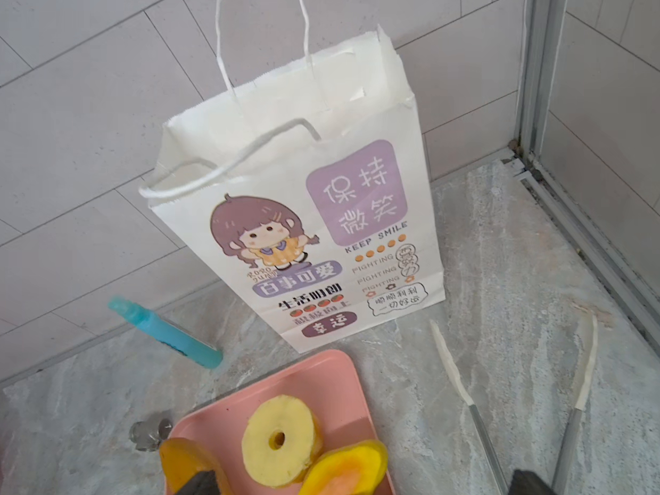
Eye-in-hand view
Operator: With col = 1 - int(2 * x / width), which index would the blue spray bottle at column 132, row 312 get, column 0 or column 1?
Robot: Column 1
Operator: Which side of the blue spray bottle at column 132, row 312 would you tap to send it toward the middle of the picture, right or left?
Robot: Left
